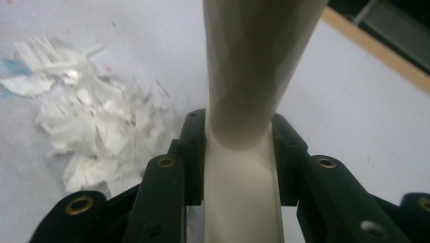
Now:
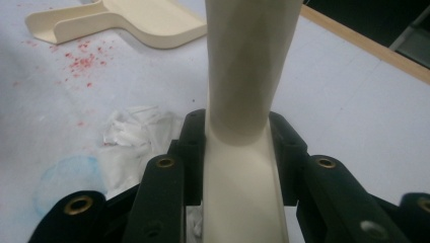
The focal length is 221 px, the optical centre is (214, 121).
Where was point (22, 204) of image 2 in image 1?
out of view
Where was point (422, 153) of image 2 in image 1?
[311, 81]
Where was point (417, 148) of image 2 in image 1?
[308, 77]
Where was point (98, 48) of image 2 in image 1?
out of view
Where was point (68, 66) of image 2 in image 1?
out of view
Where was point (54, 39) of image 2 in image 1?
out of view
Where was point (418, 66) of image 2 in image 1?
[343, 21]
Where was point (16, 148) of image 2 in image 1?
out of view
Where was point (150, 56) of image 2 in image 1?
out of view
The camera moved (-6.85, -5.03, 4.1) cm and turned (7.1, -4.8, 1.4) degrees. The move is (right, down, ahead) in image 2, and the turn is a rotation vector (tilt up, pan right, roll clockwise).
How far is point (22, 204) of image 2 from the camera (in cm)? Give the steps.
Match in image 1: out of view, so can't triangulate
Depth ≈ 13.6 cm
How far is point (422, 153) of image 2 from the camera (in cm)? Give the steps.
Match in image 1: (311, 81)
Lens distortion: small
With the camera's turn undone = (311, 81) rotated by (-7.1, 4.8, -1.4) degrees = (332, 105)
Disparity in x = 332 − 422 = -90 px
Pixels from centre = 332 − 214 = 118 px
Depth = (focal length × move right − pixels from centre × move ahead) / disparity = (221 × (-6.85) − 118 × 4.1) / (-90) = (-1513.85 − 483.8) / (-90) = -1997.65 / (-90) = 22.2 cm
